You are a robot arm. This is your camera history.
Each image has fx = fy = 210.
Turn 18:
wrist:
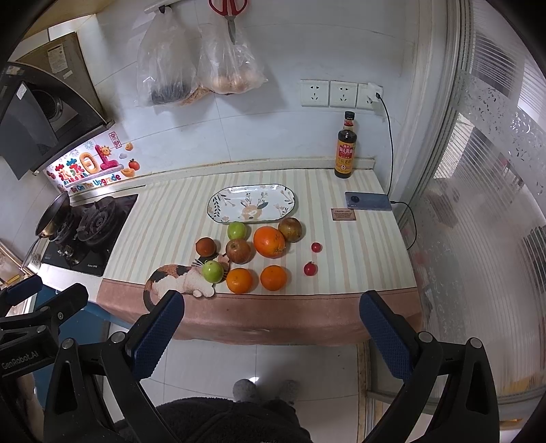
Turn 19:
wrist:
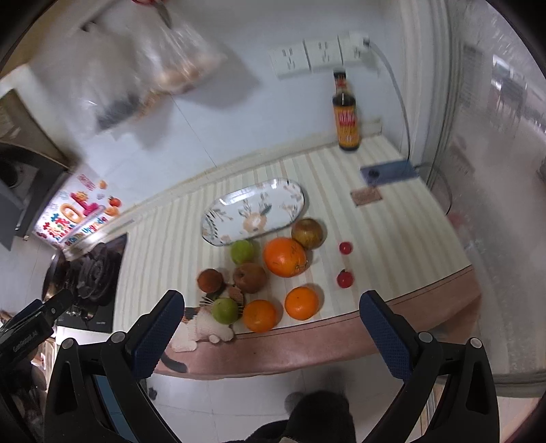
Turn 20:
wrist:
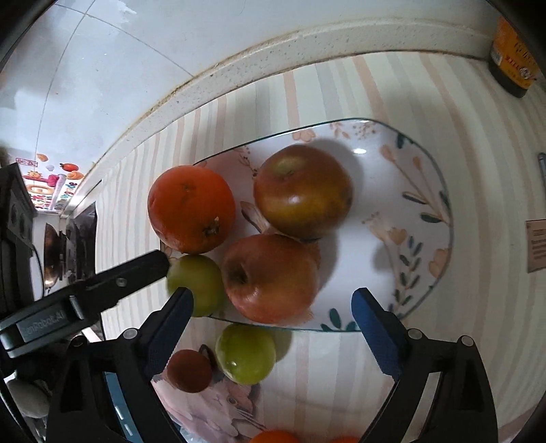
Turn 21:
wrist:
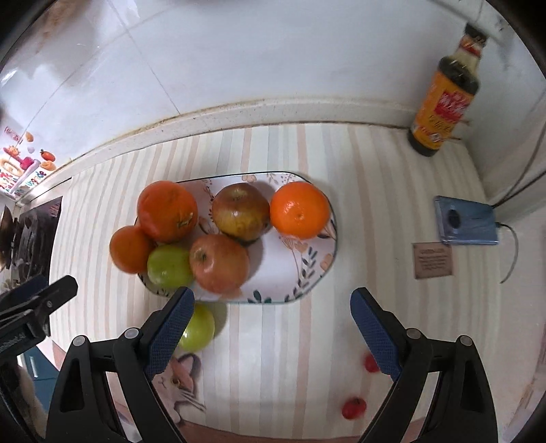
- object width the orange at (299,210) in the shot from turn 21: 6.3cm
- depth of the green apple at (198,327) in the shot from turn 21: 20.1cm
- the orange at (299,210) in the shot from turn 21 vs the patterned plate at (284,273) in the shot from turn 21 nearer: the orange
